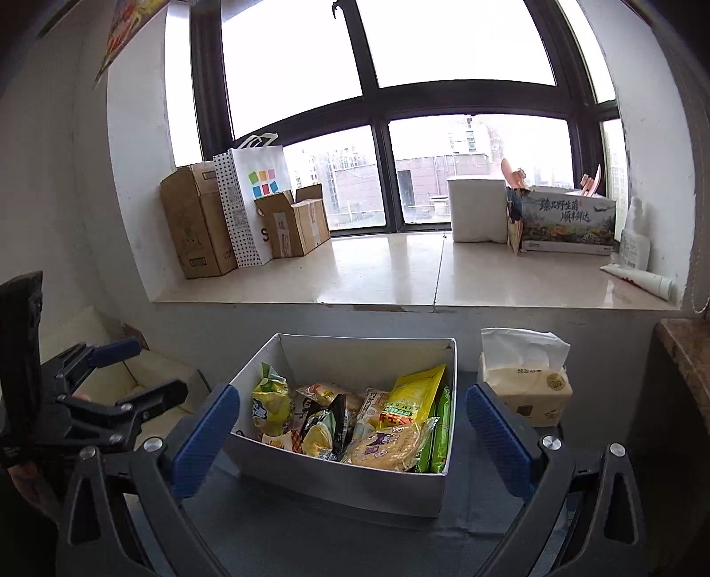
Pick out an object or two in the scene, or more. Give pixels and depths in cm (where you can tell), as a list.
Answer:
- pale window sill [377,271]
- paper bag [248,222]: 78.9 cm
- white open box [337,484]: 24.0 cm
- green-yellow bag [271,400]: 35.0 cm
- tissue pack [524,391]: 28.9 cm
- printed carton [568,222]: 50.2 cm

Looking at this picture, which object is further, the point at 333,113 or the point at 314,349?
the point at 333,113

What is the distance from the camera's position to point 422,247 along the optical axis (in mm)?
727

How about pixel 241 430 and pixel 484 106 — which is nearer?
pixel 241 430

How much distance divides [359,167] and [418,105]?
32.1cm

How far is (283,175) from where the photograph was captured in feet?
3.11

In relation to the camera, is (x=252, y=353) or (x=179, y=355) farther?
(x=179, y=355)

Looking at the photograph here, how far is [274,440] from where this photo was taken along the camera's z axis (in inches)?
12.20

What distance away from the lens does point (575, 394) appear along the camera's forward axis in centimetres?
38.7

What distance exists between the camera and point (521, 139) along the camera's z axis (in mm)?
652

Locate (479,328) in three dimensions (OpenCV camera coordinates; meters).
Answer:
(0.213, 0.036, 0.414)

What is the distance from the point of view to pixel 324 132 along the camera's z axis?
84.9 centimetres

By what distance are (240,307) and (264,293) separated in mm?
65

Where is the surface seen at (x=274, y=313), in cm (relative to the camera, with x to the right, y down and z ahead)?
(-15.8, 1.4, 55.9)

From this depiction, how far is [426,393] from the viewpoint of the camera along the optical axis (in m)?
0.33

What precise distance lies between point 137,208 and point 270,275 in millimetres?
575

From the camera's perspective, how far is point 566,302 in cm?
35.3

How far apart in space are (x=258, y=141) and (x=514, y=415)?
40.88 inches
